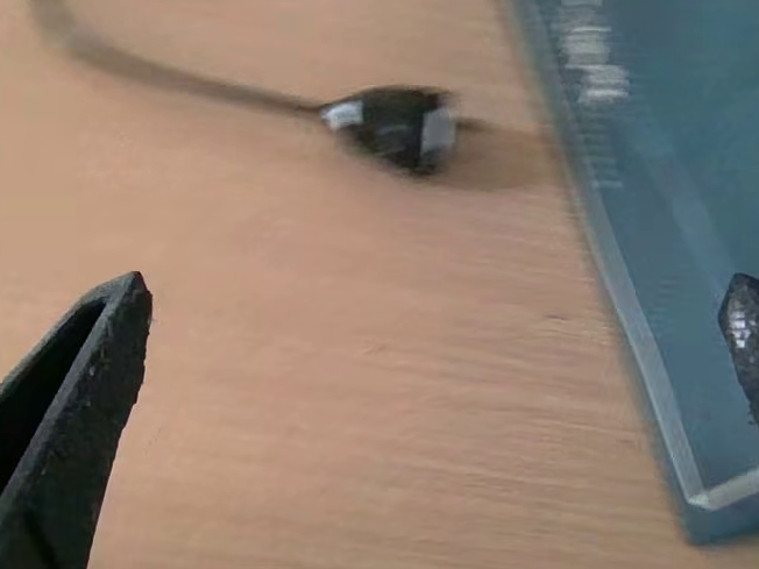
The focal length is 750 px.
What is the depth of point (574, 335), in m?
0.262
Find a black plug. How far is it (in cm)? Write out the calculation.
Location: (398, 123)
Edges: (325, 122), (454, 134)
Size in the image = sqrt((454 - 325)^2 + (134 - 122)^2) = 130 px
Actual size: about 5.0 cm
Depth = focal length * actual size / size in the image = 750 * 5.0 / 130 = 28.8 cm
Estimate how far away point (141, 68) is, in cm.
29.3
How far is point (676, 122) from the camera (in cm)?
22.2
